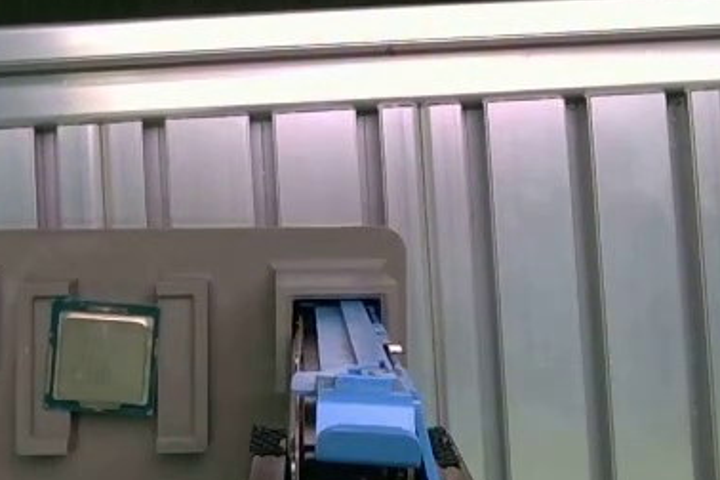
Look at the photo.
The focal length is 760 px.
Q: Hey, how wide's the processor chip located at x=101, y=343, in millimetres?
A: 35 millimetres
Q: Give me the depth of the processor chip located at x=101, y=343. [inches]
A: 10.1 inches
